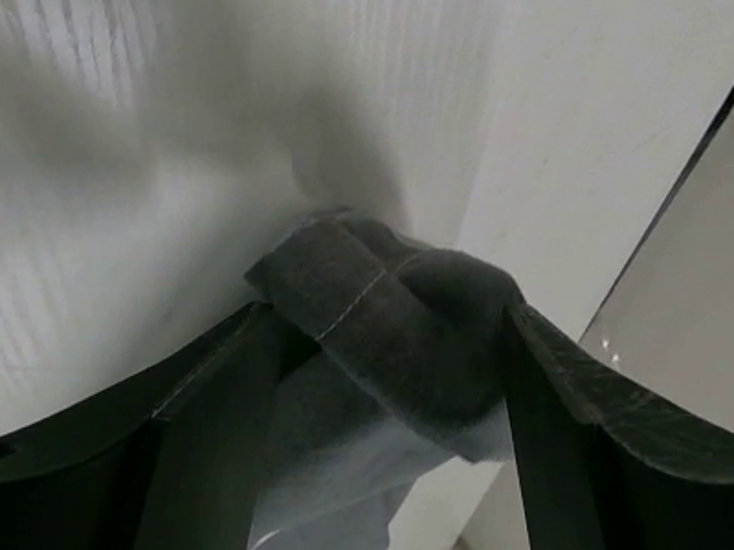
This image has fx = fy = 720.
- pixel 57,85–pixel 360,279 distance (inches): 2.6
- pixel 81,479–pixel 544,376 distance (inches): 2.4
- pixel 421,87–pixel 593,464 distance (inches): 5.0
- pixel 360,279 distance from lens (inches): 5.9
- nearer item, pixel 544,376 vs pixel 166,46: pixel 544,376
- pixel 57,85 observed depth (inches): 4.7
